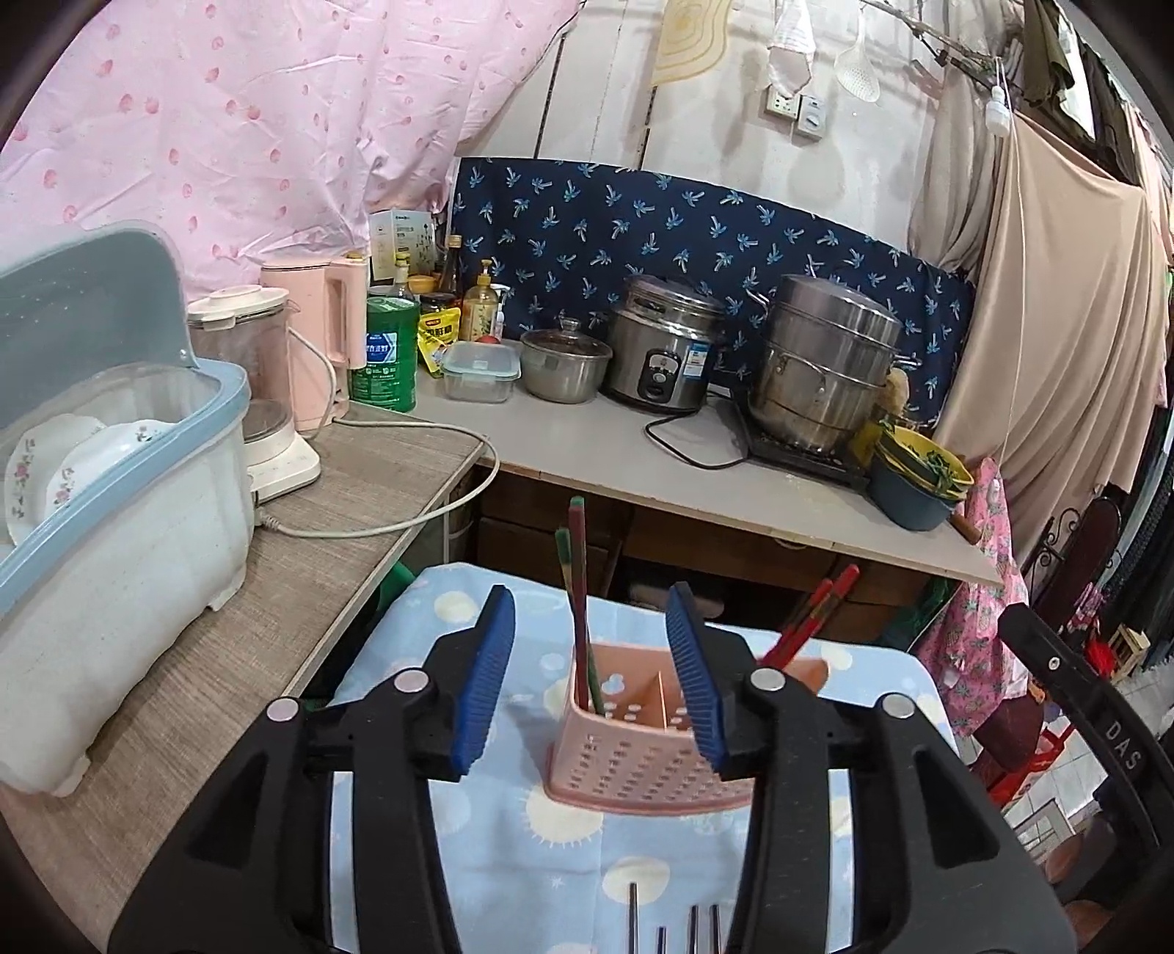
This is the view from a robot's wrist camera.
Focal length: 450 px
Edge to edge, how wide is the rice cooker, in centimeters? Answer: 22.2
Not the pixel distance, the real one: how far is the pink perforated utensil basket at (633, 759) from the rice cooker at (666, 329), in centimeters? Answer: 76.1
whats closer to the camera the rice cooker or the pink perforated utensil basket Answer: pink perforated utensil basket
